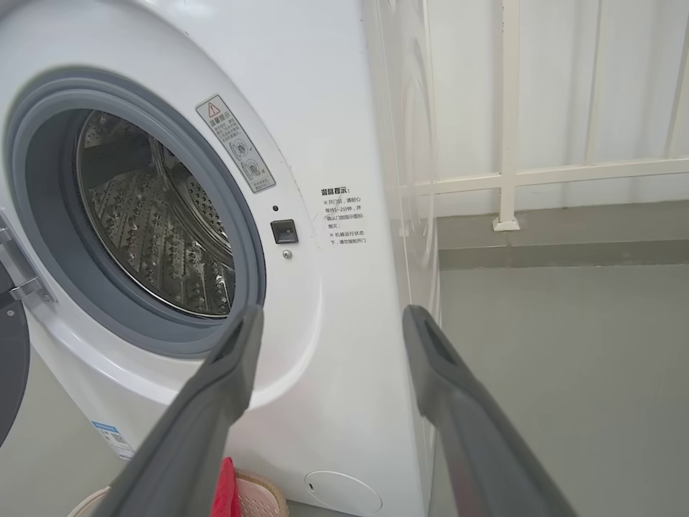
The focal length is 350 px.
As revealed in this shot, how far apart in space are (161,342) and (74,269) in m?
0.143

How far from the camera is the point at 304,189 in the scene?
258 millimetres

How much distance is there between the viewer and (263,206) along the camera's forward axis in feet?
0.962

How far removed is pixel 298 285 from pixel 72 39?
274 millimetres

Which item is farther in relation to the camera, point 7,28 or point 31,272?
point 31,272

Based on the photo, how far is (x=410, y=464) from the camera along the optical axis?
0.374m

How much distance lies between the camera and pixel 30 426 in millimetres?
758

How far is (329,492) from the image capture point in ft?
1.456

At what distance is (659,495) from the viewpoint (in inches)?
17.74

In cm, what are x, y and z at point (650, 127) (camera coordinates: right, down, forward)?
(74.9, -32.1, 88.4)

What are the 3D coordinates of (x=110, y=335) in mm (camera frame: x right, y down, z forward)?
(-311, 103, 446)

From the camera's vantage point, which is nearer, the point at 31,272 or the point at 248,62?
the point at 248,62

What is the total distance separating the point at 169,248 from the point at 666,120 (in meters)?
1.164

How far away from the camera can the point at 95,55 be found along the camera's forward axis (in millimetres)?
263

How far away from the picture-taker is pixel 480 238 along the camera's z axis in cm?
101.5

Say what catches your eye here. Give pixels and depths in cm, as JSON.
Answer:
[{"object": "white railing", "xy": [511, 108], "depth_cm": 82.3}]

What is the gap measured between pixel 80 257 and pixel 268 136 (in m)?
0.338
